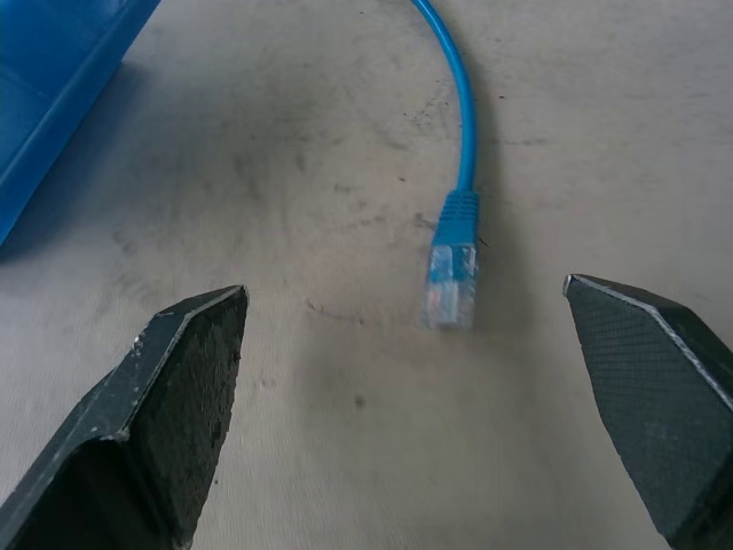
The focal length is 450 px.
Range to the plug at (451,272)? approx. 110 millimetres
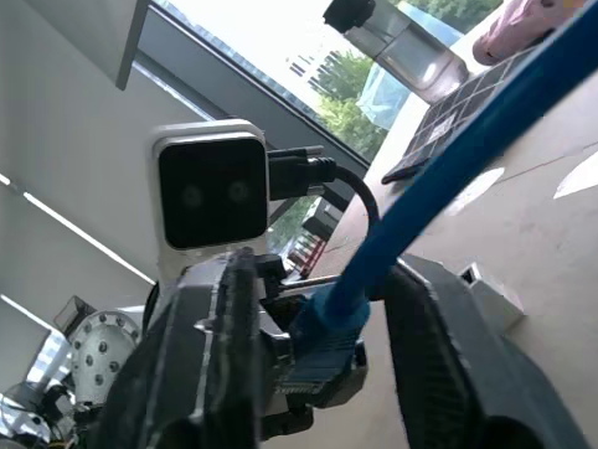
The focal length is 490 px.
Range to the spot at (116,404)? approx. 61 millimetres
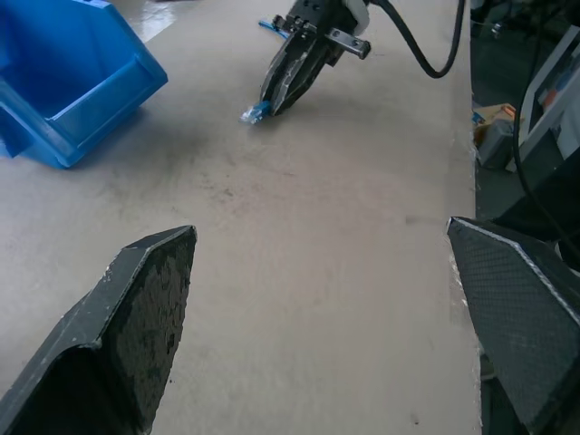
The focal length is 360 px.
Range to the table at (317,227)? approx. 237 millimetres
